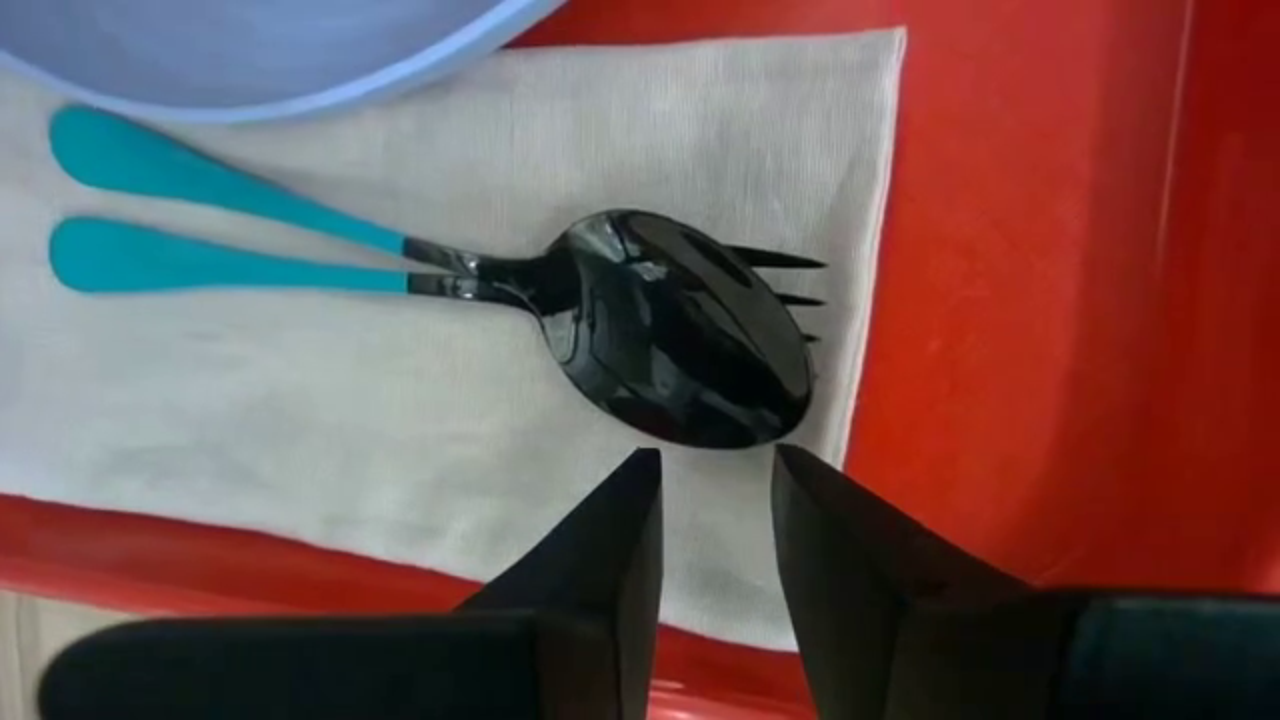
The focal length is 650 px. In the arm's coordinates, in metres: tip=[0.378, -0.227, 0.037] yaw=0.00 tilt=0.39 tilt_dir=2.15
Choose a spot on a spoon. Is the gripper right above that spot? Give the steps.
Spoon: pixel (681, 349)
Spot straight below the gripper: (725, 452)
Gap right in the image ≈ -0.009 m
Gap up in the image ≈ 0.020 m
Image right, in the arm's axes = (cos(yaw), sin(yaw)) = (cos(0.00), sin(0.00)) = (1.000, 0.000)
Image up, in the arm's axes = (-sin(yaw), cos(yaw)) = (0.000, 1.000)
Move = gap right · image right + gap up · image up = -0.009 · (1.000, 0.000) + 0.020 · (0.000, 1.000) = (-0.009, 0.020) m
Goal = tip + move = (0.378, -0.227) + (-0.009, 0.020) = (0.369, -0.207) m
Distance to move = √((-0.009)² + 0.020²) = 0.022 m
Lined up (within 0.02 m)? 0.022 ≥ 0.02, so no
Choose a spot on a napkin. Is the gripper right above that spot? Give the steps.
Napkin: pixel (403, 423)
Spot straight below the gripper: (725, 452)
Gap right in the image ≈ -0.077 m
Gap up in the image ≈ 0.002 m
Image right, in the arm's axes = (cos(yaw), sin(yaw)) = (cos(0.00), sin(0.00)) = (1.000, 0.000)
Image up, in the arm's axes = (-sin(yaw), cos(yaw)) = (0.000, 1.000)
Move = gap right · image right + gap up · image up = -0.077 · (1.000, 0.000) + 0.002 · (0.000, 1.000) = (-0.077, 0.002) m
Goal = tip + move = (0.378, -0.227) + (-0.077, 0.002) = (0.301, -0.225) m
Distance to move = √((-0.077)² + 0.002²) = 0.077 m
Lined up (within 0.02 m)? 0.077 ≥ 0.02, so no
